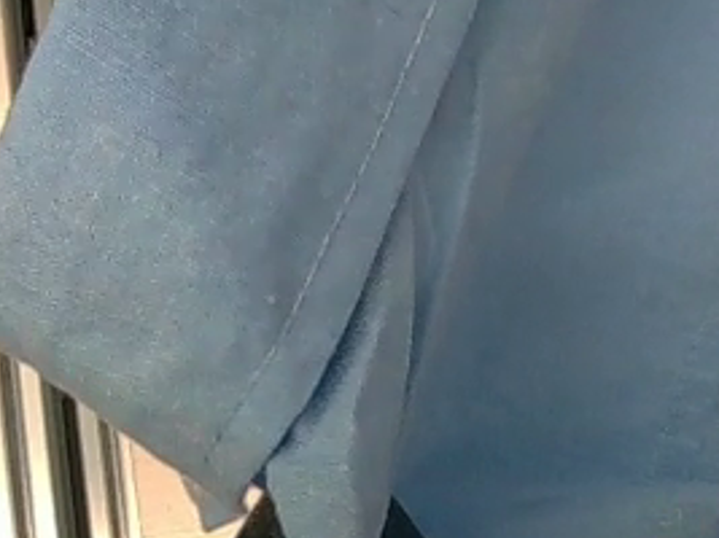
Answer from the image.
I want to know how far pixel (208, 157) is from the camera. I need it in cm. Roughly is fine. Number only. 11
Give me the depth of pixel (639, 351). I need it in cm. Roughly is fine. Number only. 23
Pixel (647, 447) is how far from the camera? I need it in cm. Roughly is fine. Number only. 23
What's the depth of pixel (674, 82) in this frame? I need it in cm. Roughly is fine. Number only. 25
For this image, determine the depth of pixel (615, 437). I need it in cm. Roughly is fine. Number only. 23
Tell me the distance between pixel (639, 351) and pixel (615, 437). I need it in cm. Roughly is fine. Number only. 2
